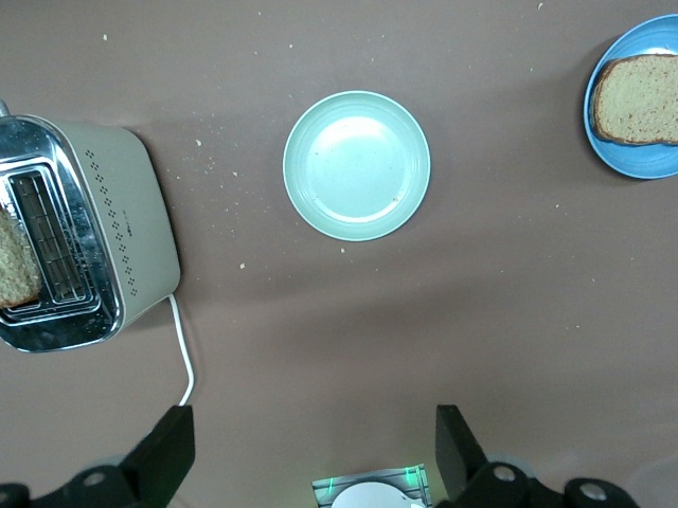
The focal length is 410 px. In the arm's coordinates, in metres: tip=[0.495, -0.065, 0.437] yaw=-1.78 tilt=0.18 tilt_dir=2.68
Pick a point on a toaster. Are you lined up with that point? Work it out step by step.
Toaster: pixel (78, 182)
Spot straight below the gripper: (348, 221)
Gap right in the image ≈ -0.266 m
Gap up in the image ≈ 0.075 m
Image right, in the arm's axes = (cos(yaw), sin(yaw)) = (cos(-1.78), sin(-1.78)) = (-0.208, -0.978)
Image up, in the arm's axes = (-sin(yaw), cos(yaw)) = (0.978, -0.208)
Move = gap right · image right + gap up · image up = -0.266 · (-0.208, -0.978) + 0.075 · (0.978, -0.208) = (0.129, 0.245) m
New position = tip + move = (0.495, -0.065) + (0.129, 0.245) = (0.624, 0.180) m
Distance to move = √(0.129² + 0.245²) = 0.277 m
Lined up (within 0.02 m)? 0.277 ≥ 0.02, so no
